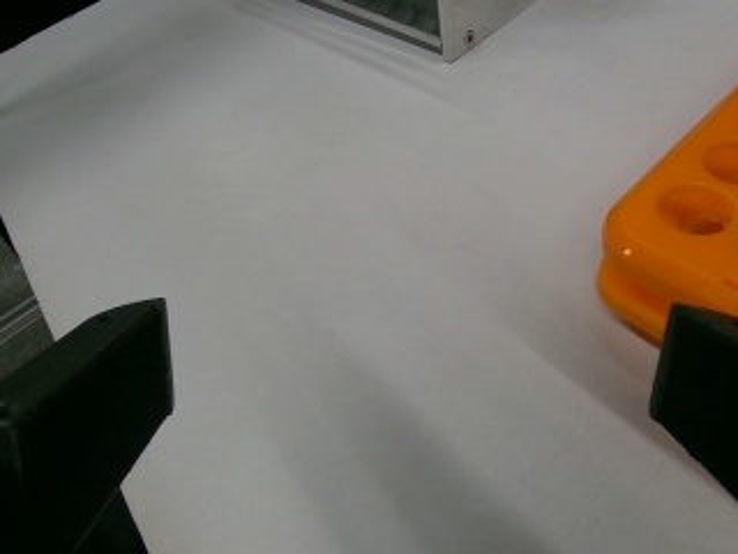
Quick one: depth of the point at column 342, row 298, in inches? Roughly 8.1 inches.
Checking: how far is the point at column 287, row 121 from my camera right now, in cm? 29.0 centimeters from the camera.
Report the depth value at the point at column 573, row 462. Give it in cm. I'd estimate 15.0 centimeters.
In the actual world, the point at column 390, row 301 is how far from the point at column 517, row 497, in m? Estimated: 0.084 meters.
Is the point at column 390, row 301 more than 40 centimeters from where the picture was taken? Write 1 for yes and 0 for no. 0
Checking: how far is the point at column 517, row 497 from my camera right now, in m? Estimated at 0.148 meters.
